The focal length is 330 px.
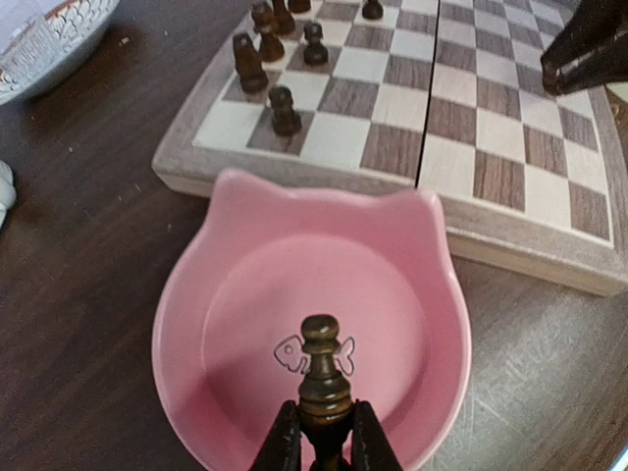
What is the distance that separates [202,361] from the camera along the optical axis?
0.142 m

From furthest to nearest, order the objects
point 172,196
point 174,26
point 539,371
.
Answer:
point 174,26 → point 172,196 → point 539,371

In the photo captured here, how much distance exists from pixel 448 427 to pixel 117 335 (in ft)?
0.572

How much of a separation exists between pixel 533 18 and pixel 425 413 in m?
0.313

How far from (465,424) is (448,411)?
44 mm

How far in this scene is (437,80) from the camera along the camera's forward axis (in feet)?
0.567

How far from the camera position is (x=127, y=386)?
0.491 feet

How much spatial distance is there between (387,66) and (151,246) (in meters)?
0.177

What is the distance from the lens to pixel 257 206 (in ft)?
0.428

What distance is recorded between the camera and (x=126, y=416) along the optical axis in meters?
0.144

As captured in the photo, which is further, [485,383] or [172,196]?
[172,196]

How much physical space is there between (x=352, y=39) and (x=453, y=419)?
219mm

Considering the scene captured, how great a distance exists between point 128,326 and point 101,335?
0.070ft

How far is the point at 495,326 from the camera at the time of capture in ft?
0.491

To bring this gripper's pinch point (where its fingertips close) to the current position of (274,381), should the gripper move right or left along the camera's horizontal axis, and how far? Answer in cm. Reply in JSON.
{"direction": "left", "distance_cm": 2.3}

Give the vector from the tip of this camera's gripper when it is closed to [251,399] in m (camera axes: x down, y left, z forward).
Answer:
(0.017, 0.034, 0.044)

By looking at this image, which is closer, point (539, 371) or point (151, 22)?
point (539, 371)

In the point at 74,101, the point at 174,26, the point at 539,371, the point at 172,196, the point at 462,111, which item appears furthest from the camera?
the point at 174,26

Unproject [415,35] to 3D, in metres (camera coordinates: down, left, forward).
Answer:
(-0.142, -0.063, 0.188)

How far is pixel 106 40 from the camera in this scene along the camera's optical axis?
0.867 feet

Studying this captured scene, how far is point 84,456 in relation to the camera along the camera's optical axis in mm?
135

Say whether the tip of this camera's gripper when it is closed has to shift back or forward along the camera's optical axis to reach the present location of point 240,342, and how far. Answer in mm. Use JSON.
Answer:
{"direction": "forward", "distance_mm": 53}

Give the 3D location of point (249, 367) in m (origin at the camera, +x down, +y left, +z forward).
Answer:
(0.056, 0.034, 0.142)

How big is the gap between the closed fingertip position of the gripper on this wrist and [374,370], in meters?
0.051

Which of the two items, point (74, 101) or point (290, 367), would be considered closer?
point (290, 367)

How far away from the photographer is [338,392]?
8.0 centimetres

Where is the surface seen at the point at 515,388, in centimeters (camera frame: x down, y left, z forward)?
(7.3, -9.8, 13.8)
